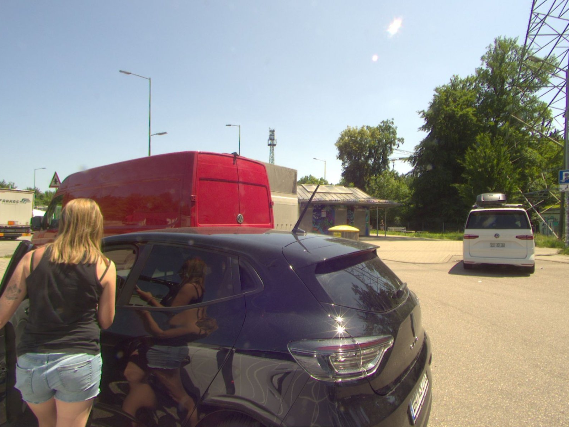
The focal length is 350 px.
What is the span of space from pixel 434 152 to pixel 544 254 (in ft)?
126

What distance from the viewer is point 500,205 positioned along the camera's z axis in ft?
33.5

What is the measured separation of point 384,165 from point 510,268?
5442cm

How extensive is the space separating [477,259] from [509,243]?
921 millimetres

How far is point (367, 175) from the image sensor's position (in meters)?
63.3

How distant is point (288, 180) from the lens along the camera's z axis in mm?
9293

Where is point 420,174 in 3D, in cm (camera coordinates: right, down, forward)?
(2155, -590, 5473)

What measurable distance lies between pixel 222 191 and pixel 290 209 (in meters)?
4.10

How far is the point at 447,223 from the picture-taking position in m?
49.9

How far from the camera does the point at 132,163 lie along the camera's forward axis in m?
6.04

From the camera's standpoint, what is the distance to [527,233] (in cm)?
936

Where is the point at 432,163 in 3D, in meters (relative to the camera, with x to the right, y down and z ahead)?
(24.21, -7.82, 56.42)

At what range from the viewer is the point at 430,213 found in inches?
2096

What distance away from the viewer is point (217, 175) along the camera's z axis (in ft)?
17.3

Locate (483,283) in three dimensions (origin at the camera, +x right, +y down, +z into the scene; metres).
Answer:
(4.87, 1.65, 8.34)

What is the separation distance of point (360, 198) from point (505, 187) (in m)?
13.0

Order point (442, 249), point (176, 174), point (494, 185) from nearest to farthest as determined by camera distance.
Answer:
point (176, 174) → point (442, 249) → point (494, 185)

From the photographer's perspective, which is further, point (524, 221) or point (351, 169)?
point (351, 169)

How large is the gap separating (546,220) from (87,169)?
44.3 m

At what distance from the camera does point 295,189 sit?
9.57 metres

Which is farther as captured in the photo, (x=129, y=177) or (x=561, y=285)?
(x=561, y=285)

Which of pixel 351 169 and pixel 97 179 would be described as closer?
pixel 97 179

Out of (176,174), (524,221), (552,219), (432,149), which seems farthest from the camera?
(432,149)
